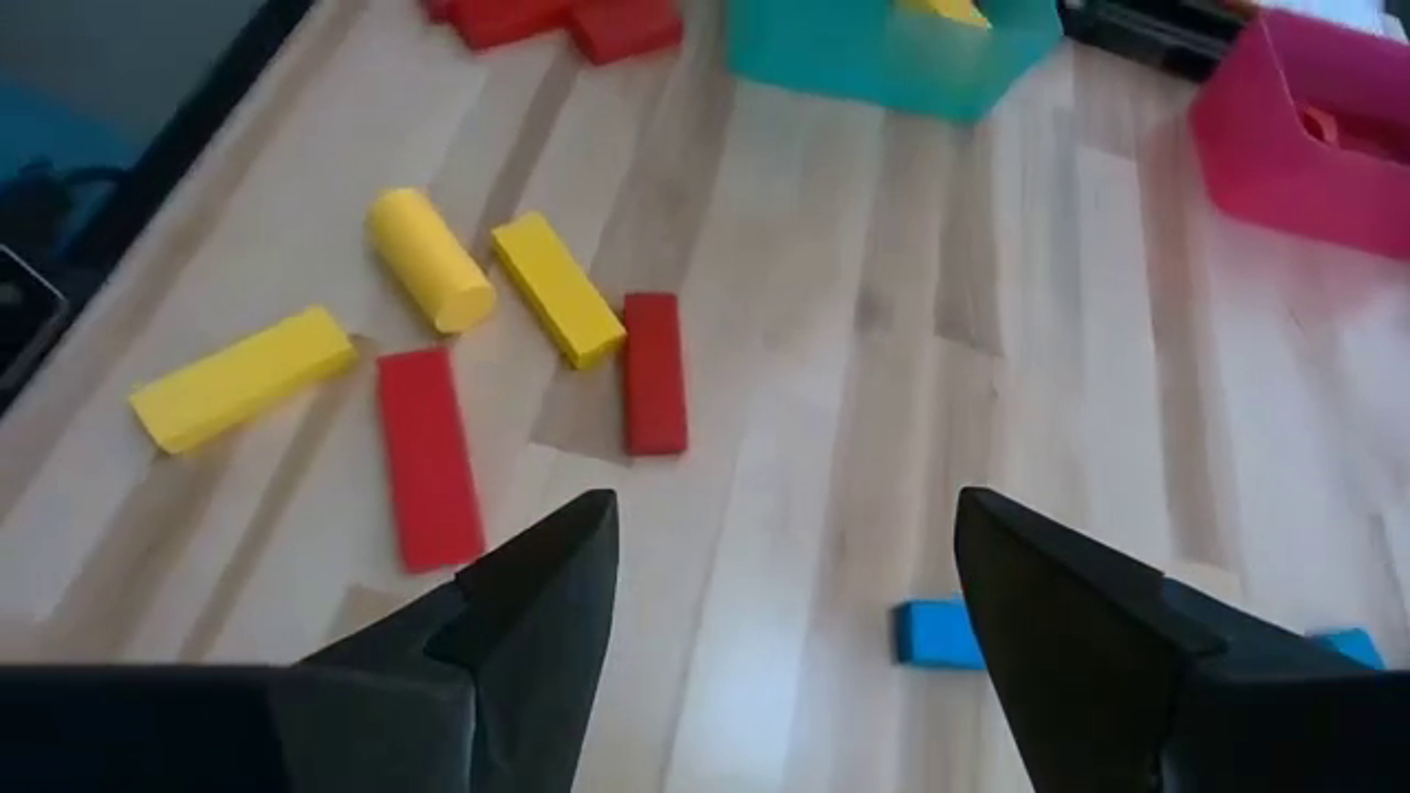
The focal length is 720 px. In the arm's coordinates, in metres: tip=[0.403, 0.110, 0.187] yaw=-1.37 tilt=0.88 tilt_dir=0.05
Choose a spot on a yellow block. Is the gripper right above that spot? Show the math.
Yellow block: pixel (243, 377)
Where the gripper would land: (651, 684)
Offset right in the picture ≈ -0.166 m
Offset up in the picture ≈ 0.102 m
Picture right, in the arm's axes = (cos(yaw), sin(yaw)) = (cos(-1.37), sin(-1.37)) = (0.199, -0.980)
Picture up, in the arm's axes = (-sin(yaw), cos(yaw)) = (0.980, 0.199)
Move = offset right × picture right + offset up × picture up = -0.166 × (0.199, -0.980) + 0.102 × (0.980, 0.199) = (0.067, 0.183) m
Target = tip + move = (0.403, 0.110) + (0.067, 0.183) = (0.470, 0.293) m
Distance to move = √(0.067² + 0.183²) = 0.195 m
Lined up (within 0.02 m)? 0.195 ≥ 0.02, so no
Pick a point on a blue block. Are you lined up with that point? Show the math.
Blue block: pixel (937, 642)
Where the gripper would land: (651, 684)
Offset right in the picture ≈ 0.114 m
Offset up in the picture ≈ 0.018 m
Picture right, in the arm's axes = (cos(yaw), sin(yaw)) = (cos(-1.37), sin(-1.37)) = (0.199, -0.980)
Picture up, in the arm's axes = (-sin(yaw), cos(yaw)) = (0.980, 0.199)
Move = offset right × picture right + offset up × picture up = 0.114 × (0.199, -0.980) + 0.018 × (0.980, 0.199) = (0.040, -0.108) m
Target = tip + move = (0.403, 0.110) + (0.040, -0.108) = (0.443, 0.002) m
Distance to move = √(0.040² + (-0.108)²) = 0.115 m
Lined up (within 0.02 m)? 0.115 ≥ 0.02, so no
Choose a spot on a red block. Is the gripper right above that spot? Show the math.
Red block: pixel (428, 452)
Where the gripper would land: (651, 684)
Offset right in the picture ≈ -0.093 m
Offset up in the picture ≈ 0.079 m
Picture right, in the arm's axes = (cos(yaw), sin(yaw)) = (cos(-1.37), sin(-1.37)) = (0.199, -0.980)
Picture up, in the arm's axes = (-sin(yaw), cos(yaw)) = (0.980, 0.199)
Move = offset right × picture right + offset up × picture up = -0.093 × (0.199, -0.980) + 0.079 × (0.980, 0.199) = (0.059, 0.107) m
Target = tip + move = (0.403, 0.110) + (0.059, 0.107) = (0.462, 0.217) m
Distance to move = √(0.059² + 0.107²) = 0.122 m
Lined up (within 0.02 m)? 0.122 ≥ 0.02, so no
